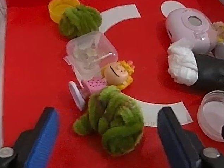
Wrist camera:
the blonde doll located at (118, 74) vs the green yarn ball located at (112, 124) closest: The green yarn ball
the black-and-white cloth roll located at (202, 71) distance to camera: 15.5 cm
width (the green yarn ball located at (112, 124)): 4.0 cm
